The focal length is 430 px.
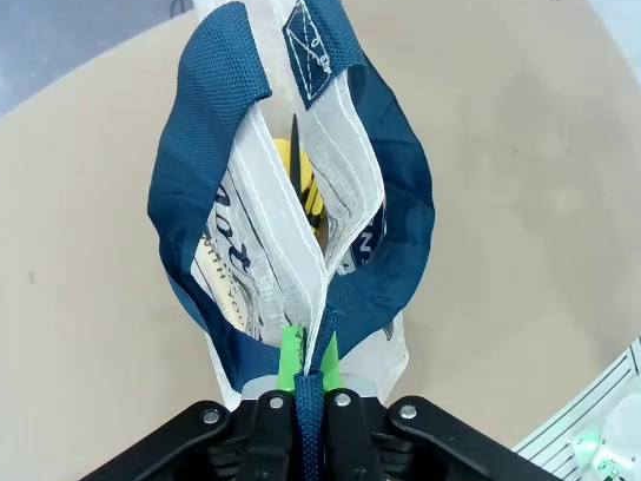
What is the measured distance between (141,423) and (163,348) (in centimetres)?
8.2

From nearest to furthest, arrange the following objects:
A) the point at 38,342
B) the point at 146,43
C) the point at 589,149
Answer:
the point at 38,342
the point at 146,43
the point at 589,149

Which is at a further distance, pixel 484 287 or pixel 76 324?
pixel 484 287

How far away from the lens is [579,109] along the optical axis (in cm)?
45.1

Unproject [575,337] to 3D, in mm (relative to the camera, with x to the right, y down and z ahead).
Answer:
(293, 109, 420)

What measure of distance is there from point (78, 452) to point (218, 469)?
1.223 feet

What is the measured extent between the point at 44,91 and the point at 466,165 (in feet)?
1.531

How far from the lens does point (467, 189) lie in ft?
1.385

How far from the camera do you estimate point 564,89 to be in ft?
1.481

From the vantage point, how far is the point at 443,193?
419mm

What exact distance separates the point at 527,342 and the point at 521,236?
0.373ft

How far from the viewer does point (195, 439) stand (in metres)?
0.093

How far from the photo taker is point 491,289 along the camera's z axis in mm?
415

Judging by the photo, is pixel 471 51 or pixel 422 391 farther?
pixel 471 51

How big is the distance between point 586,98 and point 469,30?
0.177 meters

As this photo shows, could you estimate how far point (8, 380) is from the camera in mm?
351

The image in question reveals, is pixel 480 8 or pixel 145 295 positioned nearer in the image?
pixel 145 295

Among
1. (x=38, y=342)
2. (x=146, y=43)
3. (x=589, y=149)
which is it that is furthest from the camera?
(x=589, y=149)

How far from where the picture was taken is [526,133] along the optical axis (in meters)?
0.437

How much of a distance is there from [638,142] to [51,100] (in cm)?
73.1

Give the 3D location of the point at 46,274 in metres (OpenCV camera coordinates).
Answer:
(-0.275, 0.033, 0.368)

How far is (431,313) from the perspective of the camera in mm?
406

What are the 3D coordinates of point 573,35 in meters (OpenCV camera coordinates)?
(0.347, -0.279, 0.464)
